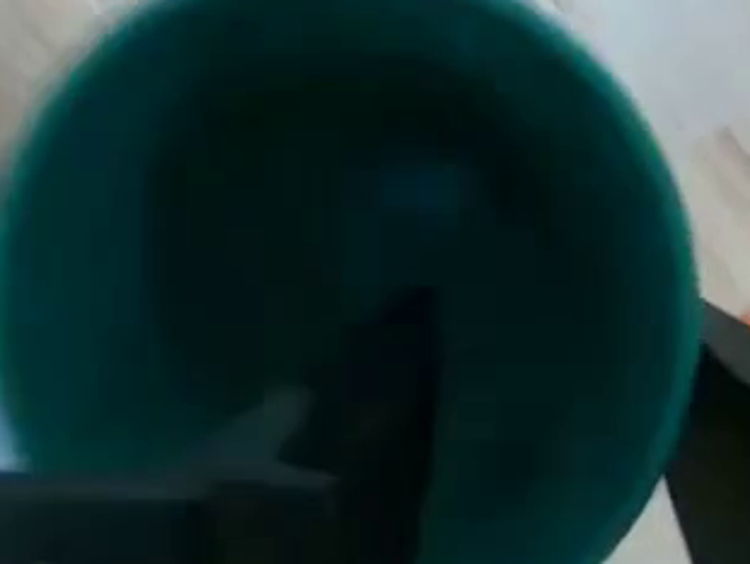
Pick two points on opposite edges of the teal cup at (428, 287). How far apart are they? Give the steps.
Actual span ~ 7.9 cm
Edges: (26, 138), (691, 385)
Span in the image = sqrt((691 - 26)**2 + (385 - 138)**2) = 709 px
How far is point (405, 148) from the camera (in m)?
0.141
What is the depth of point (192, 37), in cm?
9.7
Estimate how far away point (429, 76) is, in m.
0.117
